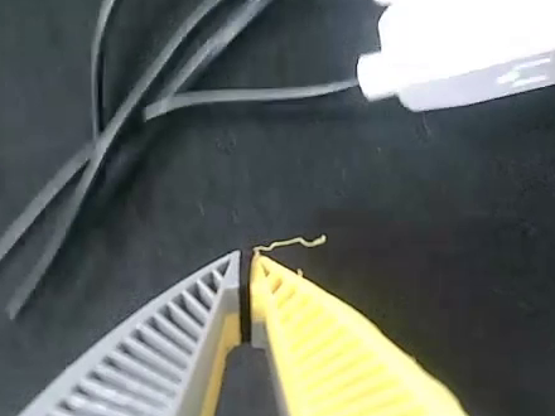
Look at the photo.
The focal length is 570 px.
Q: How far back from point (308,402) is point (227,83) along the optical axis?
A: 7.6 centimeters
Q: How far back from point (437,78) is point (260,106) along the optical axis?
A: 3.5 centimeters
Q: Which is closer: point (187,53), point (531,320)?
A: Point (531,320)
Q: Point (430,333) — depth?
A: 14.3 centimeters
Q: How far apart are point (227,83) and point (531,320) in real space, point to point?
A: 10.1 centimeters
